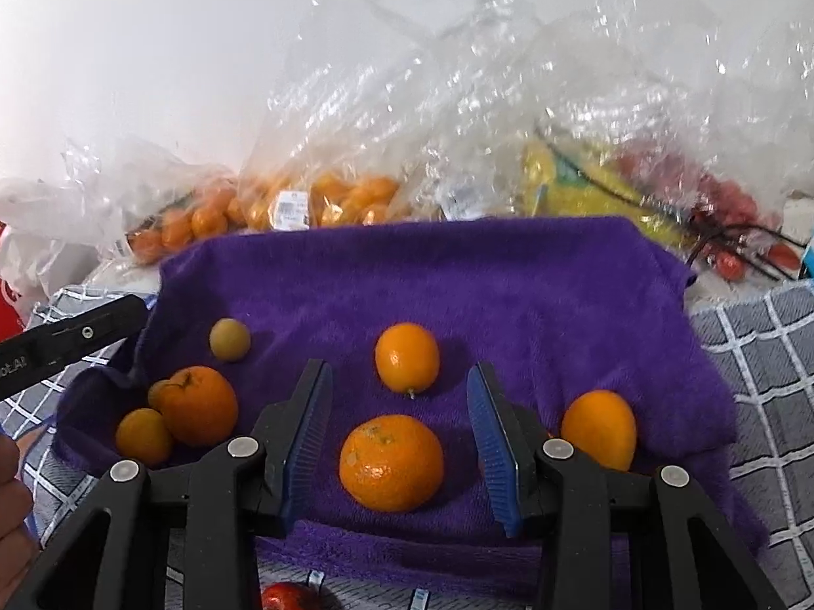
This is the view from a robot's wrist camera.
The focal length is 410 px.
the smaller orange at pixel 407,357 physical width (m) ... 0.03
the small red fruit camera distance (m) ... 0.11
the smaller orange at pixel 407,357 vs the large orange at pixel 391,462 farther ... smaller orange
the purple towel distance from lens (m) ... 0.26
